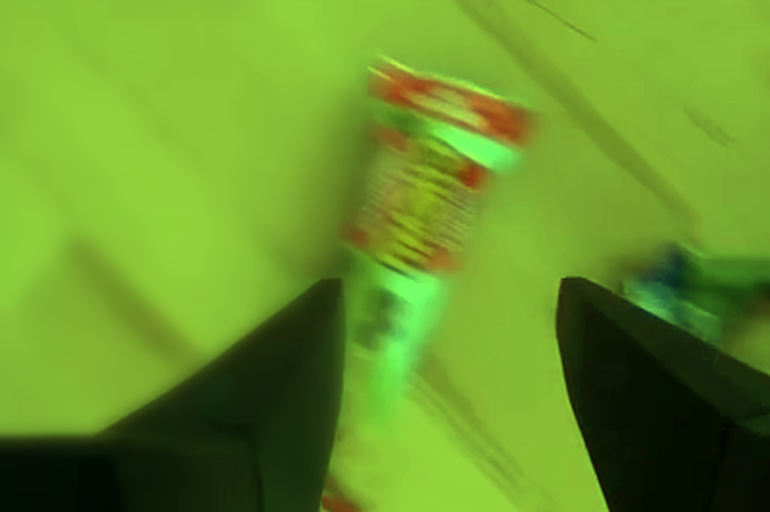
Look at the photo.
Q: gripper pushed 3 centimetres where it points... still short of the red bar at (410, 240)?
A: Yes.
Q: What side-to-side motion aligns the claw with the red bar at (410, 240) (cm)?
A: Left by 0.5 centimetres.
